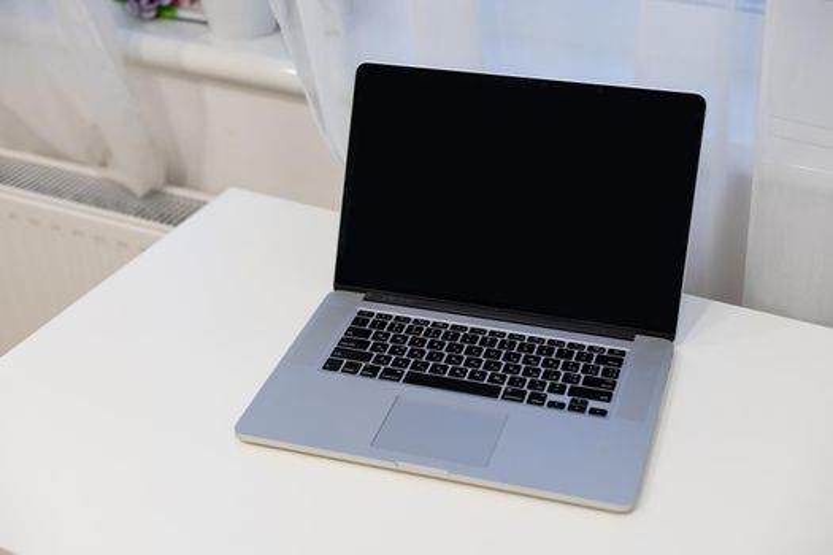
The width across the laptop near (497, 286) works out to 0.3 metres.
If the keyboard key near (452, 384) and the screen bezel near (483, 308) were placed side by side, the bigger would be the screen bezel.
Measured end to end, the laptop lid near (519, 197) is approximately 0.3 metres.
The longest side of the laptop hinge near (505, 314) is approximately 0.3 metres.
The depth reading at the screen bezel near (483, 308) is 1.6 metres.
